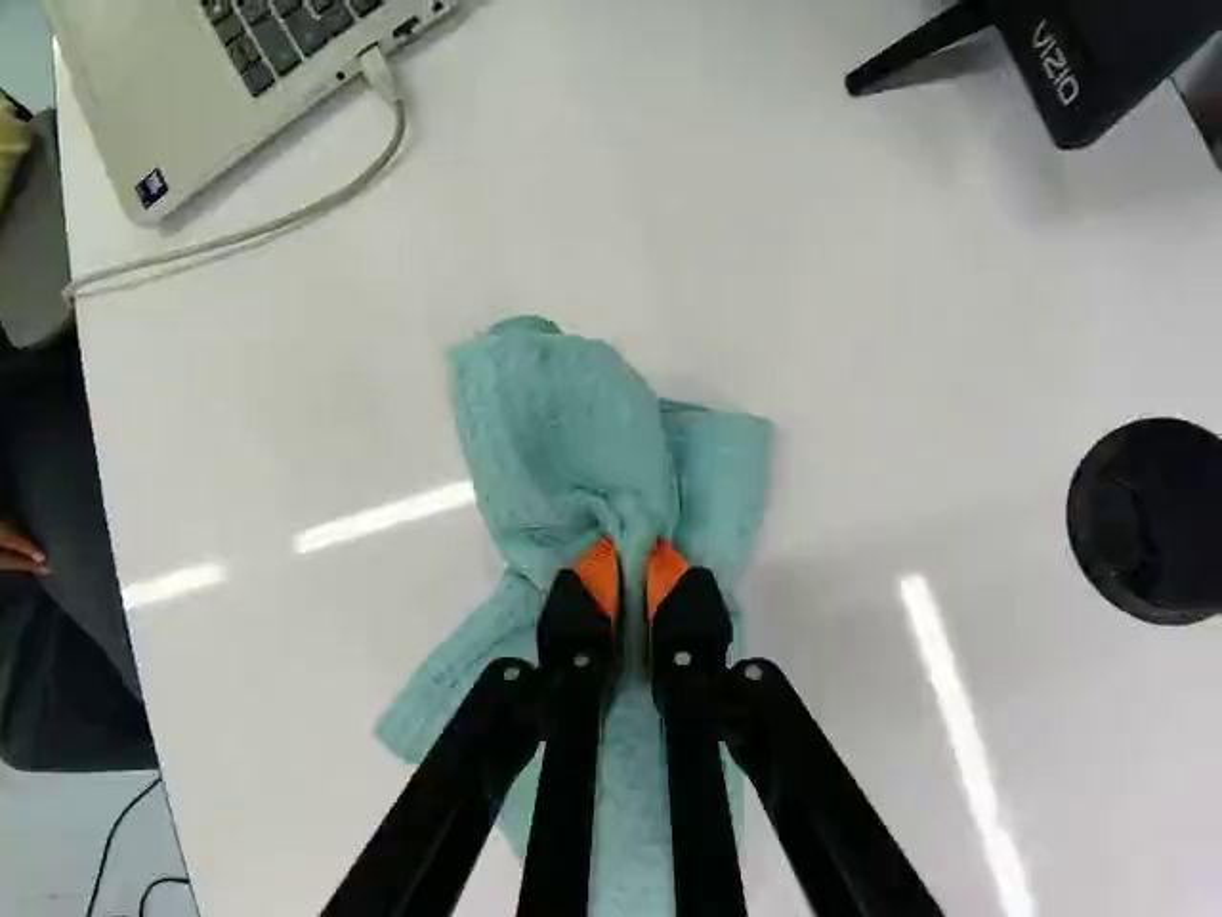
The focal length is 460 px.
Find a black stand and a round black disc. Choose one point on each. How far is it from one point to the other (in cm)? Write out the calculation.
Black stand: pixel (928, 42), depth ≈ 19.9 cm
Round black disc: pixel (1140, 520), depth ≈ 19.4 cm
Gap in the image plane ≈ 23.2 cm
Depth gap = 19.9 - 19.4 = 0.5 cm
Distance = sqrt(gap in the image plane^2 + depth gap^2) = sqrt(23.2^2 + 0.5^2) = 23.2 cm
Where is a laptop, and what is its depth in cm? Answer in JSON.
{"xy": [220, 88], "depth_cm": 24.0}
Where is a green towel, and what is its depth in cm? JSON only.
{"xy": [547, 430], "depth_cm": 16.7}
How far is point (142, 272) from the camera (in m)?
0.246
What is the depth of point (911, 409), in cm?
20.7
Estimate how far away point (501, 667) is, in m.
0.126
